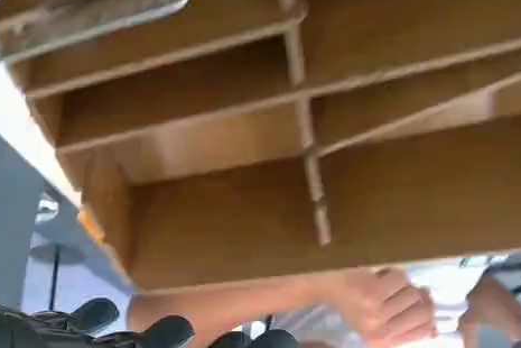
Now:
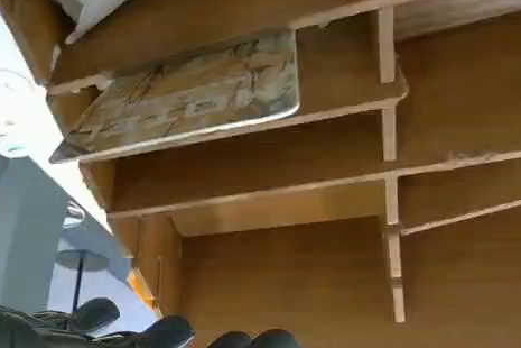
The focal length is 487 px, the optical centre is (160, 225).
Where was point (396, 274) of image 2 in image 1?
[317, 196]
